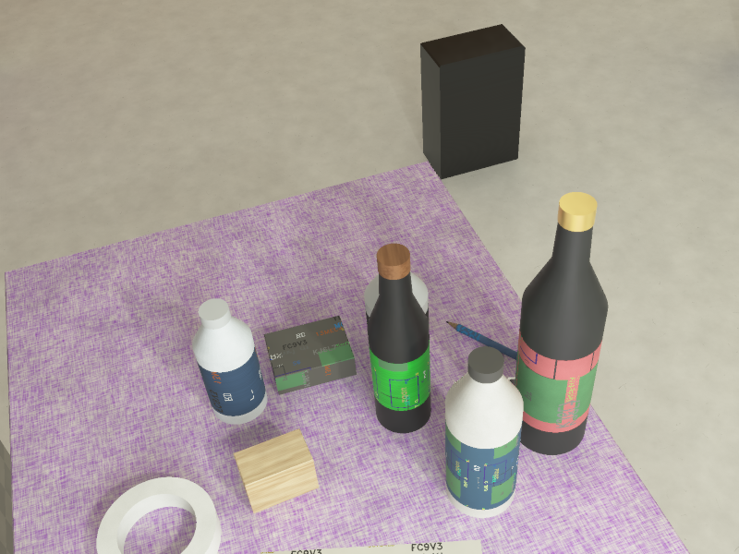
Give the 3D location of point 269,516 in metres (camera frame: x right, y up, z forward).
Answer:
(-0.099, -0.237, 0.833)

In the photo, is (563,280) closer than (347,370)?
Yes

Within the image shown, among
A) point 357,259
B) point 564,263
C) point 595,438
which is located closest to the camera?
point 564,263

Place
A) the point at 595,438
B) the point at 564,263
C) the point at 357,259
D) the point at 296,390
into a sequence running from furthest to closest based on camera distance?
the point at 357,259 → the point at 296,390 → the point at 595,438 → the point at 564,263

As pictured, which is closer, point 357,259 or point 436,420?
point 436,420

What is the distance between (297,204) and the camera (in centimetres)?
117.9

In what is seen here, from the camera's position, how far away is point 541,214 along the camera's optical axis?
211.1 centimetres

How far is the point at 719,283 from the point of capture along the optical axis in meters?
1.900

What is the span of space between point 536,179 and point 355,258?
1232 mm

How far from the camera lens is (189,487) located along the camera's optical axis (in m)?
0.834

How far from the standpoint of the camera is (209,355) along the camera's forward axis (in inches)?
33.17

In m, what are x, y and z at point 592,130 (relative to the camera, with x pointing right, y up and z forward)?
(0.622, 0.408, 2.350)

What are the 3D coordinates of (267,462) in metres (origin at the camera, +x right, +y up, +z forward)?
(-0.099, -0.180, 0.818)

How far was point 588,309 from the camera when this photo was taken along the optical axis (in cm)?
72.6

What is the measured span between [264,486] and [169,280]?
372mm

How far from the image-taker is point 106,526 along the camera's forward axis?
2.657 ft

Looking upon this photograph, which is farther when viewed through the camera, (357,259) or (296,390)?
(357,259)

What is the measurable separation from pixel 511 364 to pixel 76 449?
48.5 cm

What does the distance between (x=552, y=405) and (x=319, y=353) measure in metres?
0.271

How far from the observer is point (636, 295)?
189.3 centimetres

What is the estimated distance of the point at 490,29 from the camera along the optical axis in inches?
83.10

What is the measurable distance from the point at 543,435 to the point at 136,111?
2066mm

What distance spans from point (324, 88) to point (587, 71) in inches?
31.75
